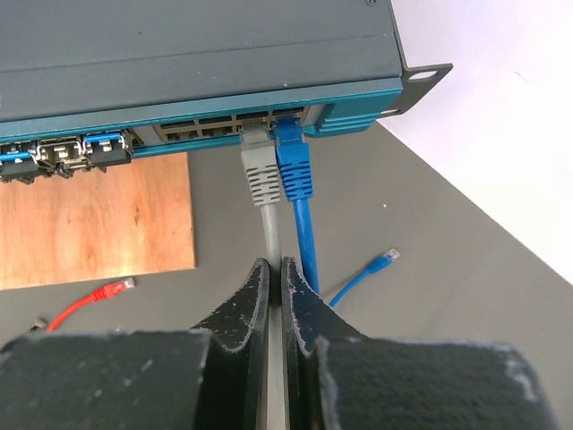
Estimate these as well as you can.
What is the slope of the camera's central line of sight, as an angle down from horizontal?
76°.

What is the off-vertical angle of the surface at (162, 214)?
89°.

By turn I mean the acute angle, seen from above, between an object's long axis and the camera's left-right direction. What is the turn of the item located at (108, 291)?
30°.

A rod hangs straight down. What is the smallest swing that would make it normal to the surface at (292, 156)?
7°.

